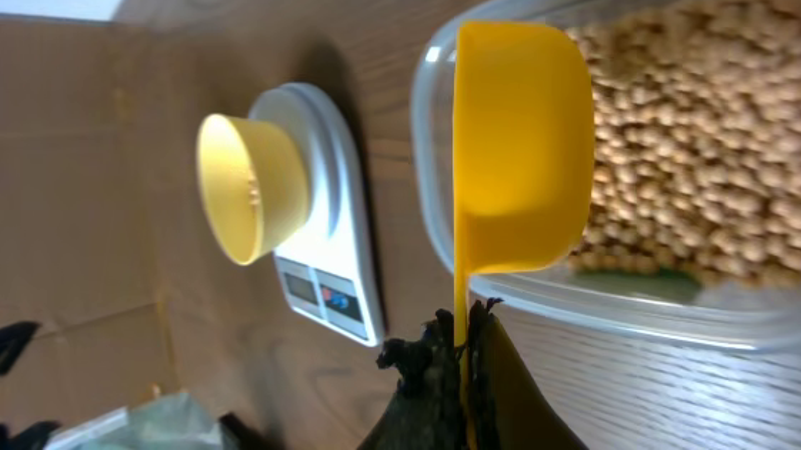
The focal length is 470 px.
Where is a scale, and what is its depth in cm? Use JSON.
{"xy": [326, 265], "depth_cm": 39.2}
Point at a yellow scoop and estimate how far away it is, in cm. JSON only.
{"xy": [521, 79], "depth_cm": 9.9}
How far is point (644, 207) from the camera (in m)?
0.162
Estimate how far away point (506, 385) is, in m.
0.068
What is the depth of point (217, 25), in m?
0.532
